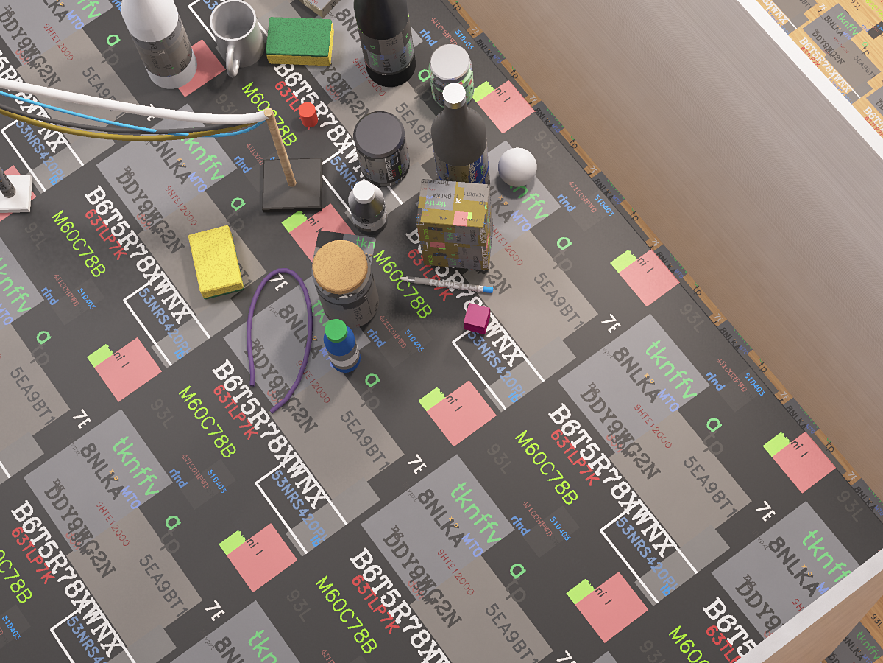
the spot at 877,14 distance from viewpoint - 371 cm
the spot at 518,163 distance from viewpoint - 266 cm
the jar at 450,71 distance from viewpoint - 267 cm
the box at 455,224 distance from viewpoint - 252 cm
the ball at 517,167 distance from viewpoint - 266 cm
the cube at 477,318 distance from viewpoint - 261 cm
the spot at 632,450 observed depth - 257 cm
